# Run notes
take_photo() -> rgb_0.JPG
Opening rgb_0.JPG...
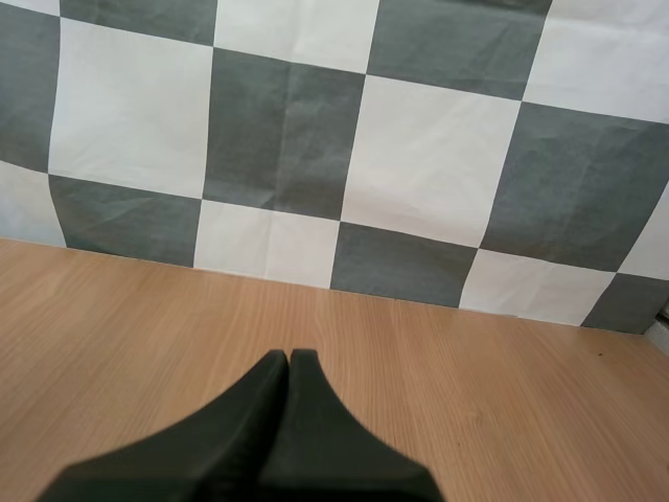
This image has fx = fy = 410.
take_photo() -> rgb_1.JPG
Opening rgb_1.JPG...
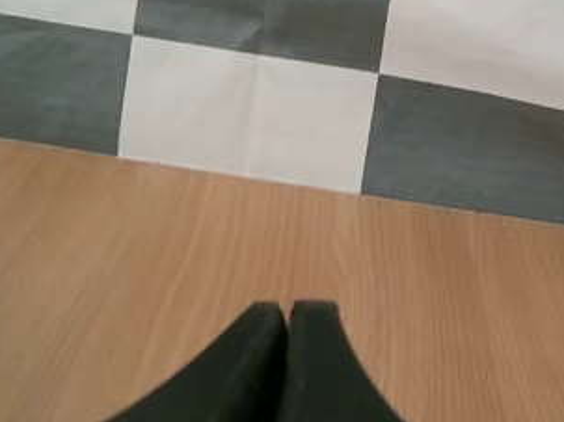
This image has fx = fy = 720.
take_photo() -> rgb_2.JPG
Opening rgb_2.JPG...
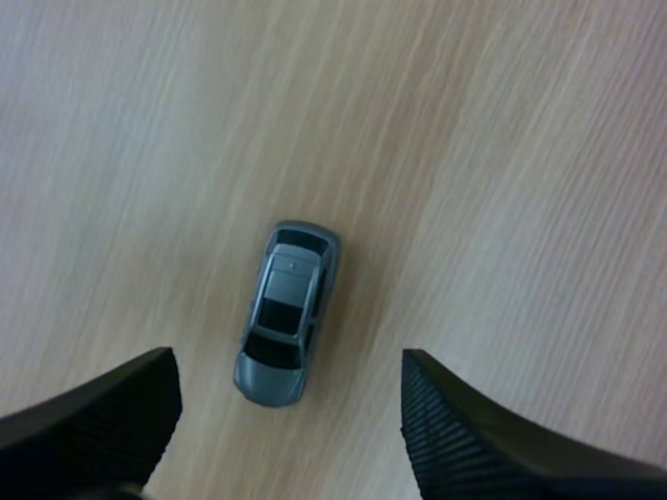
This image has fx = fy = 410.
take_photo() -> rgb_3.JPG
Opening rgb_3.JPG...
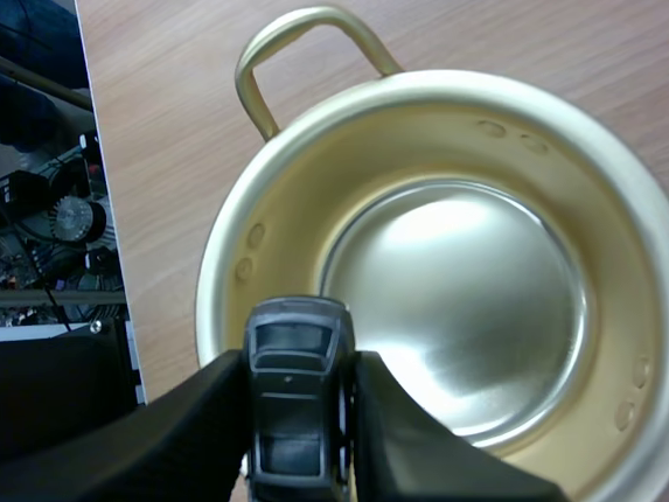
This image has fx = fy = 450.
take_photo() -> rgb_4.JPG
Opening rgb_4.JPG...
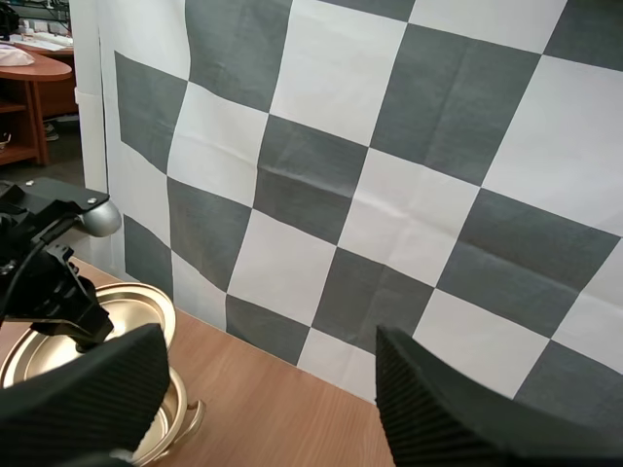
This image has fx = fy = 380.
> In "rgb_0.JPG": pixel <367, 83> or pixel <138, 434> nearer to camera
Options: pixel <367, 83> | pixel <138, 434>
pixel <138, 434>
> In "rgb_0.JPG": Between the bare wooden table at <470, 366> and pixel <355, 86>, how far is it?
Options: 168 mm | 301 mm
301 mm
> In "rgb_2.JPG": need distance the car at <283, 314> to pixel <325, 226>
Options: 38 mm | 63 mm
38 mm
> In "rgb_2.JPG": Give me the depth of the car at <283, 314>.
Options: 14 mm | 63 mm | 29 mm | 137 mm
137 mm
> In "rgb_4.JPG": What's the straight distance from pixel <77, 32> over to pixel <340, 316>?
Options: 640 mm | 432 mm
640 mm
